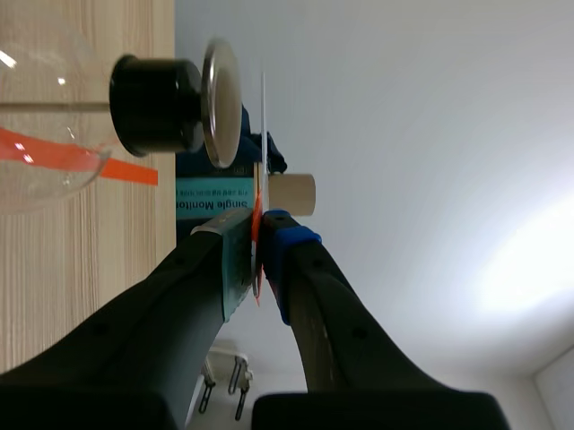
Q: How much distance separates the camera from the metal plate near (222, 102) in centimetres? No need to be exact.
A: 13
Q: Depth of the spot at (499, 33) from the viewer in centimetres? No need to be exact.
A: 84
Q: How much further away from here is the spot at (548, 177) than the spot at (279, 61) in centimetres? No need to be exact.
A: 22
Q: how far is it the spot at (394, 113) to the spot at (499, 33)
Use centimetres. No need to be exact.
A: 30
Q: Depth of the spot at (394, 113) from the viewer in centimetres? No need to be exact.
A: 100
Q: Can you tell me which is farther away, the spot at (485, 102) or the spot at (550, 284)?
A: spot at (550, 284)
Q: Depth reading at the spot at (346, 120) in centimetres? No need to be exact.
A: 102
Q: Give me the direct distance from the spot at (346, 120) to the metal plate near (222, 102). Use centimetres. No need to be exact.
A: 94
